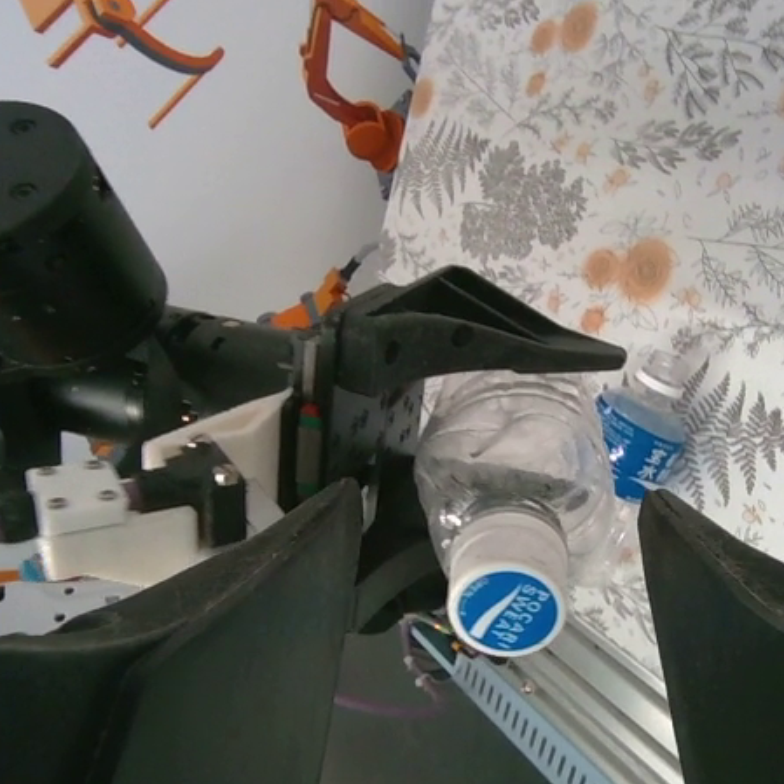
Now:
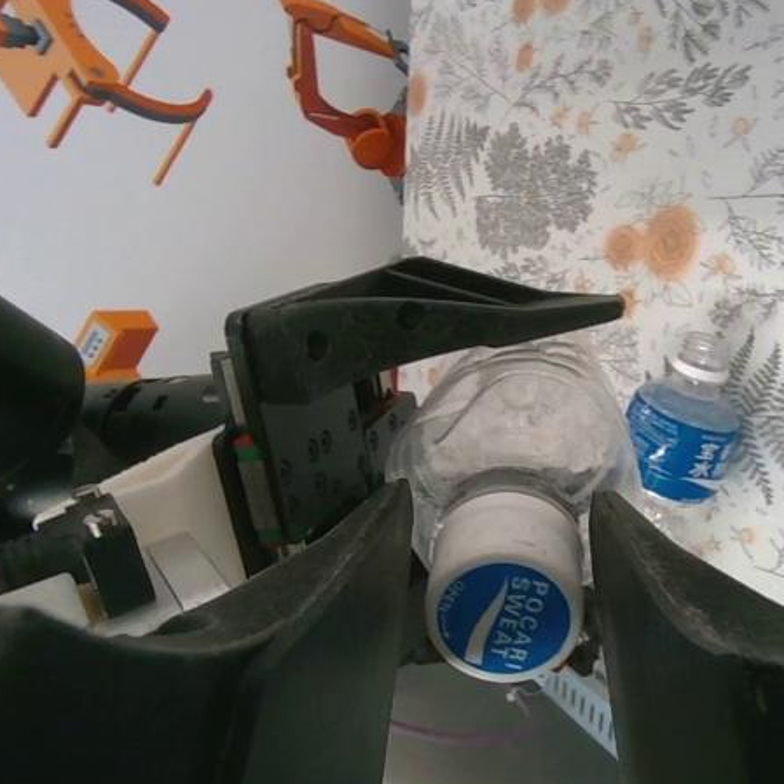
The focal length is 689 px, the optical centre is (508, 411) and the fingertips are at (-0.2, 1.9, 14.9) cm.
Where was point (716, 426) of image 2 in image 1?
[667, 436]
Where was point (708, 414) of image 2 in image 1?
[660, 424]
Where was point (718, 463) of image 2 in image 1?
[663, 469]
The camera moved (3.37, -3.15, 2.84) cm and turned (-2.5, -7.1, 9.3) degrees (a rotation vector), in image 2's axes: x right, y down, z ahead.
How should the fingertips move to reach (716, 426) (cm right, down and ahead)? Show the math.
Match in image 1: (667, 436)
Lens distortion: small
Without the rotation = (667, 436) rotated by (2.5, 7.1, -9.3) degrees = (759, 372)
Disparity in y = 372 - 426 = -54 px
Pixels from centre = 372 - 411 = -39 px
Depth = (focal length · move down - pixels from centre · move ahead) / disparity = (689 · (-3.15) - (-39) · 2.84) / (-54) = (-2170.35 - (-110.76)) / (-54) = -2059.59 / (-54) = 38.1 cm
Right of the camera = (x - centre x) · depth / focal length = (716 - 508) · 38.1 / 689 = 11.5 cm
Down from the camera = (y - centre y) · depth / focal length = (426 - 411) · 38.1 / 689 = 0.8 cm
Offset = (right, down, depth) - fingertips = (11.5, 0.8, 38.1) - (-0.2, 1.9, 14.9) = (11.7, -1.1, 23.2) cm
Between the fingers? no
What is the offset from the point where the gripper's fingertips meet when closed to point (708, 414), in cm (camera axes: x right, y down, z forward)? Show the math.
Match in image 1: (660, 424)
Lens distortion: small
Without the rotation = (660, 424) rotated by (2.5, 7.1, -9.3) degrees = (750, 361)
Disparity in y = 361 - 414 = -53 px
Pixels from centre = 361 - 411 = -50 px
Depth = (focal length · move down - pixels from centre · move ahead) / disparity = (689 · (-3.15) - (-50) · 2.84) / (-53) = (-2170.35 - (-142)) / (-53) = -2028.35 / (-53) = 38.3 cm
Right of the camera = (x - centre x) · depth / focal length = (708 - 508) · 38.3 / 689 = 11.1 cm
Down from the camera = (y - centre y) · depth / focal length = (414 - 411) · 38.3 / 689 = 0.2 cm
Offset = (right, down, depth) - fingertips = (11.1, 0.2, 38.3) - (-0.2, 1.9, 14.9) = (11.3, -1.7, 23.4) cm
Between the fingers? no
